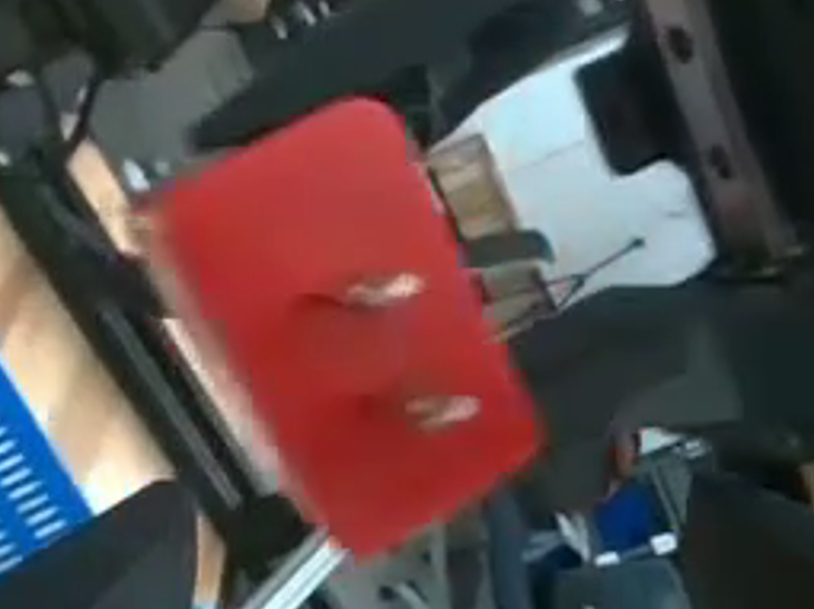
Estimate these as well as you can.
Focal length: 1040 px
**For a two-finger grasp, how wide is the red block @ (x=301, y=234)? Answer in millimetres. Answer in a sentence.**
The breadth of the red block @ (x=301, y=234) is about 29 millimetres.

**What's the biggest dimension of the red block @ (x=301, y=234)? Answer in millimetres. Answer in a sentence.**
At its longest, the red block @ (x=301, y=234) measures roughly 48 millimetres.

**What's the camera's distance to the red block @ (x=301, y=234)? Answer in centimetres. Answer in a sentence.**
Relative to the camera, the red block @ (x=301, y=234) sits at a depth of 11.3 centimetres.

